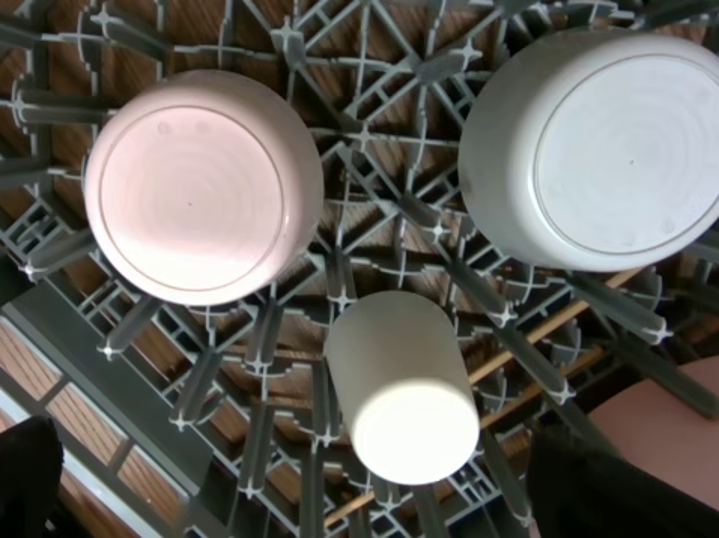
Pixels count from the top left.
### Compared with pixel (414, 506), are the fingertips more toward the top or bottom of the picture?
top

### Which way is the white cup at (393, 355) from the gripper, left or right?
right

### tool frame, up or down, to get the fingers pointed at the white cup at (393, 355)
down

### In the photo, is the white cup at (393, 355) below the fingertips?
no

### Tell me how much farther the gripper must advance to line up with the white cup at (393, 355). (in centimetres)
11.5

